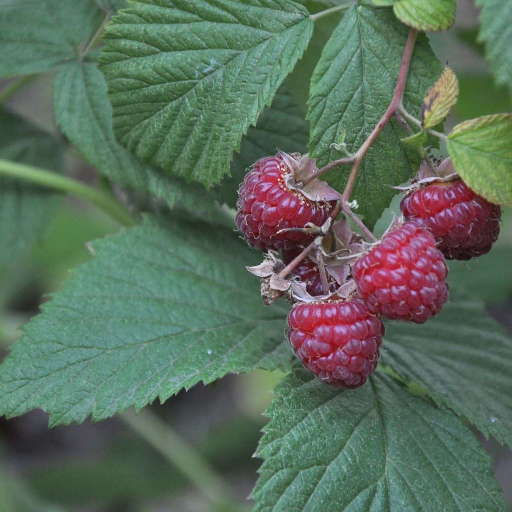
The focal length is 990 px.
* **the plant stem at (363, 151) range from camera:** 7.4 in
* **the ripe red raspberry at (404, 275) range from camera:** 6.9 in
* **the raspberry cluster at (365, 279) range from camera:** 7.0 in
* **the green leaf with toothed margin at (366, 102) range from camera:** 7.6 in
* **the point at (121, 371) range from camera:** 8.2 in
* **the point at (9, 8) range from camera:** 9.8 in
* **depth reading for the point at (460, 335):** 9.5 in
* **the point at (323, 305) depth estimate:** 7.3 in
